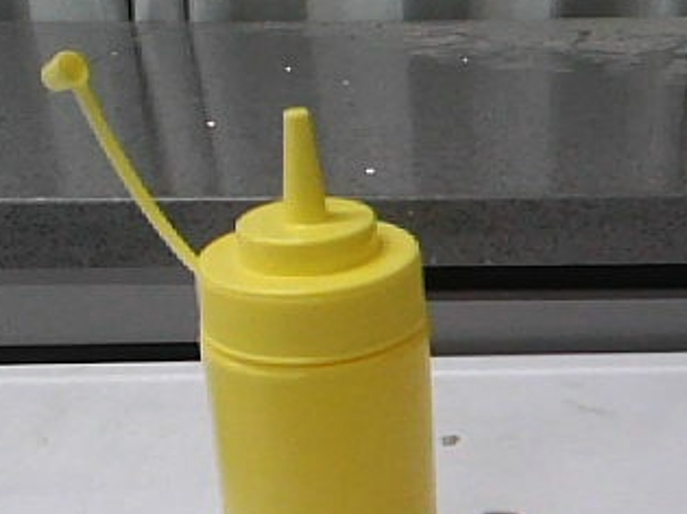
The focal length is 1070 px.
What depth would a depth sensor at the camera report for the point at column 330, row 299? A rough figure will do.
27 cm
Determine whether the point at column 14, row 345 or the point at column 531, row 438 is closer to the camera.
the point at column 531, row 438
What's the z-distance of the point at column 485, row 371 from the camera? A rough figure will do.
58 cm
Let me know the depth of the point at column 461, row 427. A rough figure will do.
53 cm
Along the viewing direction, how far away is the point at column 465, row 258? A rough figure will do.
57 cm
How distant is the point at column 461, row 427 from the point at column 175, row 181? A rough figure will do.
21 cm
